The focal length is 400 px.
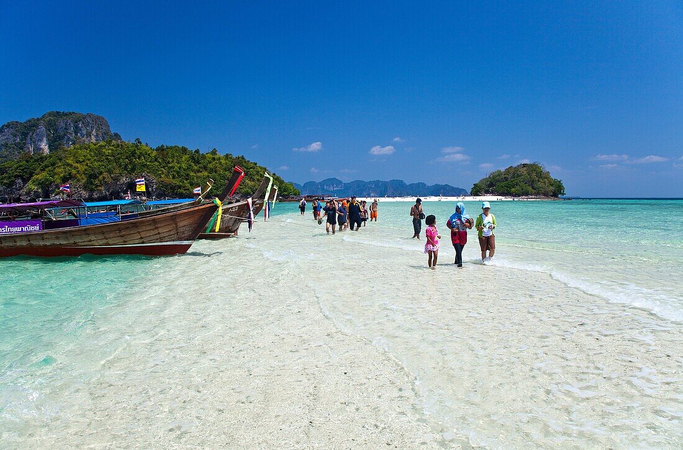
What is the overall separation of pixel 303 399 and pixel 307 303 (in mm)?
3325

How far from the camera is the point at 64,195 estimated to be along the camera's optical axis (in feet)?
59.5

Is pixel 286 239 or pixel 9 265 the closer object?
pixel 9 265

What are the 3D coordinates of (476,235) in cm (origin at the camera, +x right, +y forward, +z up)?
(614, 1827, -48)

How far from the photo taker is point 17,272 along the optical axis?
36.3 ft

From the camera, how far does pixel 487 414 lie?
327cm

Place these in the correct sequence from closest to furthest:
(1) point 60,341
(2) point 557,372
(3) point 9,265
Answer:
(2) point 557,372 → (1) point 60,341 → (3) point 9,265

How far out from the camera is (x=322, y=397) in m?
3.61

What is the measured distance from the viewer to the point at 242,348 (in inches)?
192

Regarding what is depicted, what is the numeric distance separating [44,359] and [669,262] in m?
13.5

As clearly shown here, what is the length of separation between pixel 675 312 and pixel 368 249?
28.7 feet

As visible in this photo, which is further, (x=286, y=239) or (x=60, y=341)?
(x=286, y=239)

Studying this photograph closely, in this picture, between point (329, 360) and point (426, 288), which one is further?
point (426, 288)

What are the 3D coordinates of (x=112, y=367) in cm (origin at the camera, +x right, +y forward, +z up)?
(-253, 444, -157)

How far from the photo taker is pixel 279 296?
7441mm

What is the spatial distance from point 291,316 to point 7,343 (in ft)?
12.4

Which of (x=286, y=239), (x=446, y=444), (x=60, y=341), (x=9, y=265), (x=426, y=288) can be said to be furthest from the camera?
(x=286, y=239)

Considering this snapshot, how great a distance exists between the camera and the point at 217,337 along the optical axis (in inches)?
207

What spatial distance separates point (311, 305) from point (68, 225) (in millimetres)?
11931

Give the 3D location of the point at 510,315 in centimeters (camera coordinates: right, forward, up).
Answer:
(247, 589, -133)

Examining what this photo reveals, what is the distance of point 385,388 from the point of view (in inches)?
148

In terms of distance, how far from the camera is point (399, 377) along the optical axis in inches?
157

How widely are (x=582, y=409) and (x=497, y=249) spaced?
1082 cm
